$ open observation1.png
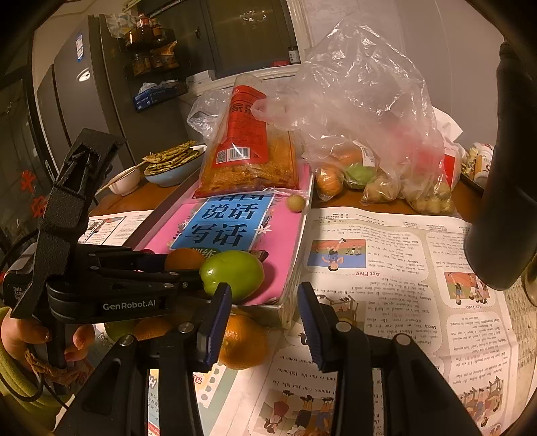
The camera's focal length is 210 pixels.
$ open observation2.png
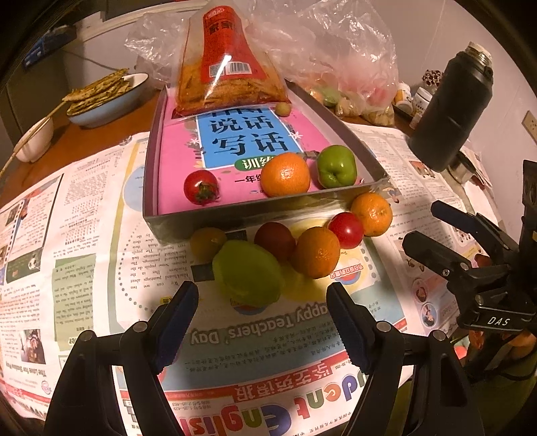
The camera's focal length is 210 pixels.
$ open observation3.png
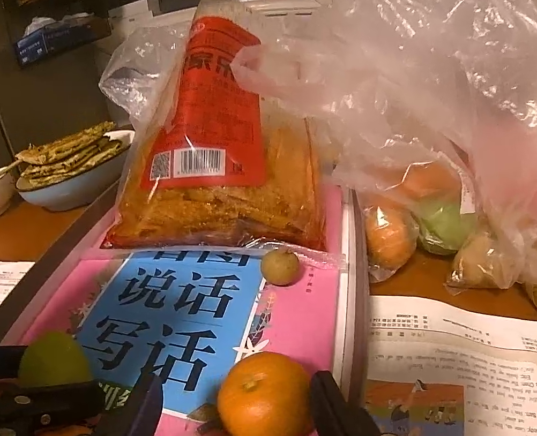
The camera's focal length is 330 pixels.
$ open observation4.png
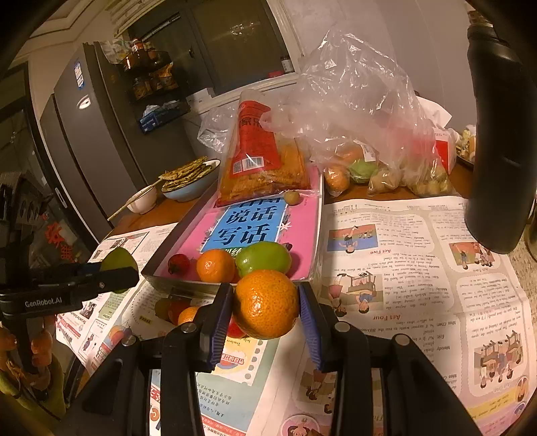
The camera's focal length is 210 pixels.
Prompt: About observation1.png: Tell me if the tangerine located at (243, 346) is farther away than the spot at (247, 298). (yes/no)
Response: no

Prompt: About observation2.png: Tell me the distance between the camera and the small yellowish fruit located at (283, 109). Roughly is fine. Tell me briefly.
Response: Depth: 260 millimetres.

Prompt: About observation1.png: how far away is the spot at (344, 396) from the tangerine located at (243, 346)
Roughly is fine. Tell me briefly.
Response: Straight line: 92 millimetres.

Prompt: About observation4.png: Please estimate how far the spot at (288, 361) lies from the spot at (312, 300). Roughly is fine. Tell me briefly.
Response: roughly 85 millimetres

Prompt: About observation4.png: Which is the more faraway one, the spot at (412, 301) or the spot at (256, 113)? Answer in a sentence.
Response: The spot at (256, 113) is more distant.

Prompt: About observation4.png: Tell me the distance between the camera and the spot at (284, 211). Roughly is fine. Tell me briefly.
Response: Depth: 305 millimetres.

